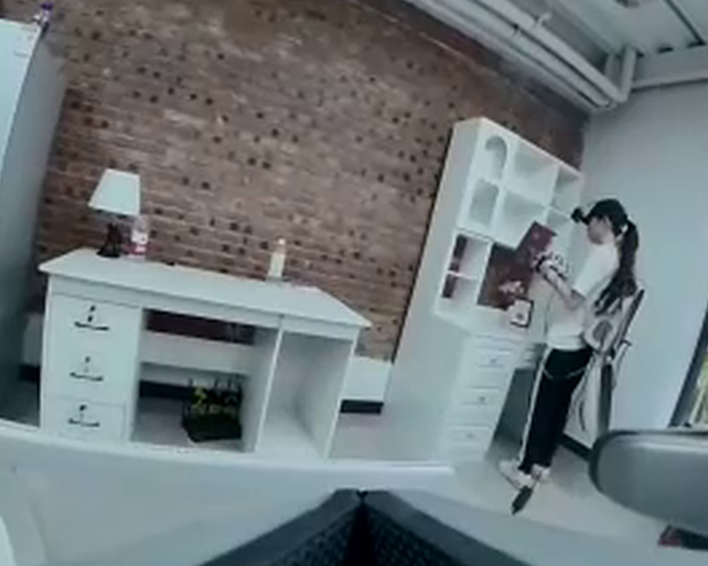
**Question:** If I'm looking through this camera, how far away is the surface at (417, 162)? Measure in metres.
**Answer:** 2.37

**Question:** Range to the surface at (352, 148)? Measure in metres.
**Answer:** 2.21

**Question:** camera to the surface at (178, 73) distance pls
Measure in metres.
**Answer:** 1.80

